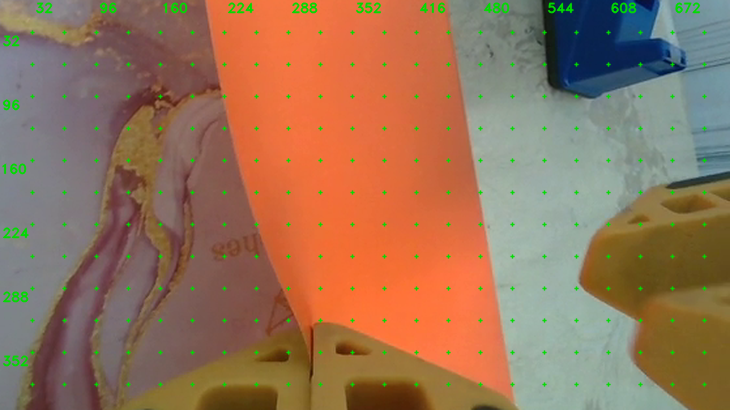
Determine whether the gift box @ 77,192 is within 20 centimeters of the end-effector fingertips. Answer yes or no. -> Yes.
